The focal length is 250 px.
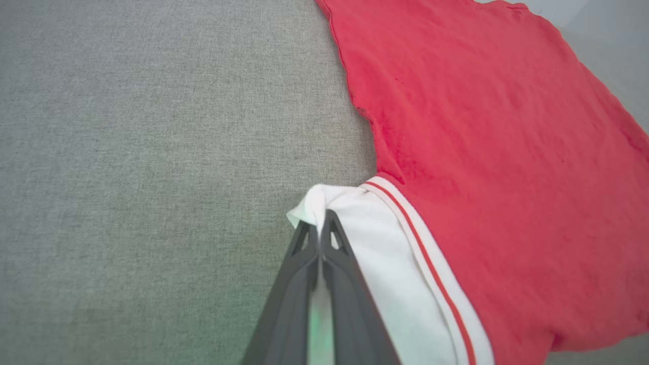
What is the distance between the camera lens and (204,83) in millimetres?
178

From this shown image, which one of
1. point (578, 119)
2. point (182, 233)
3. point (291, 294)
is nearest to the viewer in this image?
point (291, 294)

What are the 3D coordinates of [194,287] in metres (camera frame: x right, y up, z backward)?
(-0.068, -0.060, -0.130)

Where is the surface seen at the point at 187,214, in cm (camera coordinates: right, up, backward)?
(-7.8, -2.3, -14.1)

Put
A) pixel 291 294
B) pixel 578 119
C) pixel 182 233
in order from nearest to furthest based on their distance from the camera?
pixel 291 294 → pixel 182 233 → pixel 578 119

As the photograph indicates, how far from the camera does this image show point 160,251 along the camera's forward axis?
0.437 ft

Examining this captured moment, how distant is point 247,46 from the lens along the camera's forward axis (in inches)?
7.87

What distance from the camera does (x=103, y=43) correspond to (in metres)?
0.19

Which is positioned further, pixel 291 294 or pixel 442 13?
pixel 442 13

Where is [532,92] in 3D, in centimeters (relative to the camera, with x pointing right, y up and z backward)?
(19.9, 7.9, -22.9)

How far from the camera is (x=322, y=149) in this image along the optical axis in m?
0.17

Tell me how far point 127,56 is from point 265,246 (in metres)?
0.18

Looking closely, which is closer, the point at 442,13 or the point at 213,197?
the point at 213,197

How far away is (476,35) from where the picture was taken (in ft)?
0.83

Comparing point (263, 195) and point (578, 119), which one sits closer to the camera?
point (263, 195)

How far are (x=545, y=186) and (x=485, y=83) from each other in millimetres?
102

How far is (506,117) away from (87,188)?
310 millimetres

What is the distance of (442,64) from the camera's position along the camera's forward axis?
0.735ft

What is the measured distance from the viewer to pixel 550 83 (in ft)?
0.79

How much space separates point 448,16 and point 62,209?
36.4 centimetres

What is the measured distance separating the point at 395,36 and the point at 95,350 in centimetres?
30.7

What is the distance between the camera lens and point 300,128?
173 mm

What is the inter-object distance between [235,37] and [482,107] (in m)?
0.22
